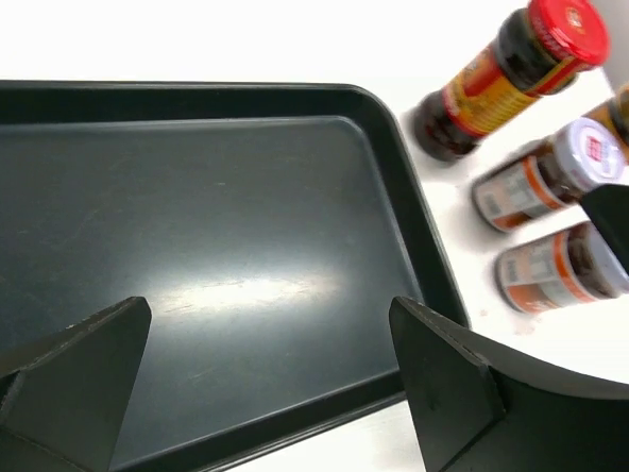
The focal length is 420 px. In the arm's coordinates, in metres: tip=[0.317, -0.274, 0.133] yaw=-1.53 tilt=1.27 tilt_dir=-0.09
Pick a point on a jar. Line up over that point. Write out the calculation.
Jar: pixel (578, 159)
Spot straight below the gripper: (200, 353)
Error right in the image ~ 0.241 m
Error up in the image ~ 0.134 m
Image right, in the arm's axes = (cos(yaw), sin(yaw)) = (cos(-1.53), sin(-1.53)) = (0.041, -0.999)
Image up, in the arm's axes = (-sin(yaw), cos(yaw)) = (0.999, 0.041)
Move = error right * image right + error up * image up = 0.241 * (0.041, -0.999) + 0.134 * (0.999, 0.041) = (0.144, -0.235) m
Goal = tip + move = (0.317, -0.274) + (0.144, -0.235) = (0.461, -0.509) m
Length of the move = sqrt(0.144**2 + (-0.235)**2) = 0.276 m
Already lined up (within 0.02 m)? 0.276 >= 0.02, so no
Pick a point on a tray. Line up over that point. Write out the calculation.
Tray: pixel (259, 209)
Spot straight below the gripper: (200, 353)
Error right in the image ~ 0.034 m
Error up in the image ~ 0.103 m
Image right, in the arm's axes = (cos(yaw), sin(yaw)) = (cos(-1.53), sin(-1.53)) = (0.041, -0.999)
Image up, in the arm's axes = (-sin(yaw), cos(yaw)) = (0.999, 0.041)
Move = error right * image right + error up * image up = 0.034 * (0.041, -0.999) + 0.103 * (0.999, 0.041) = (0.104, -0.030) m
Goal = tip + move = (0.317, -0.274) + (0.104, -0.030) = (0.421, -0.304) m
Length of the move = sqrt(0.104**2 + (-0.030)**2) = 0.108 m
Already lined up (within 0.02 m)? 0.108 >= 0.02, so no
